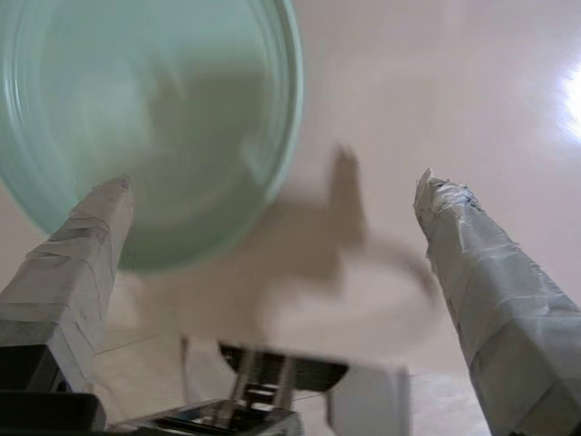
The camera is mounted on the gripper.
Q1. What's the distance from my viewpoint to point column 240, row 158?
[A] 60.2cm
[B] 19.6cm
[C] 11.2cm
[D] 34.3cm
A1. B

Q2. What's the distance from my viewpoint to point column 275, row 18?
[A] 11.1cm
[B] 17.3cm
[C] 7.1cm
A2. B

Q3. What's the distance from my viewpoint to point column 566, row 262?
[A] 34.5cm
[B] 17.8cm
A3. B

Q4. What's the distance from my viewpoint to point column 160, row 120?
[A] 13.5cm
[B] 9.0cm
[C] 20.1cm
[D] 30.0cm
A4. C

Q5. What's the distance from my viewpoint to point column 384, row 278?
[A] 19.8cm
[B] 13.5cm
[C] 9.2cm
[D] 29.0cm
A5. A

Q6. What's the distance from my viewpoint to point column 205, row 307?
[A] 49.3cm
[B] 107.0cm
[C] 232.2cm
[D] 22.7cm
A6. D

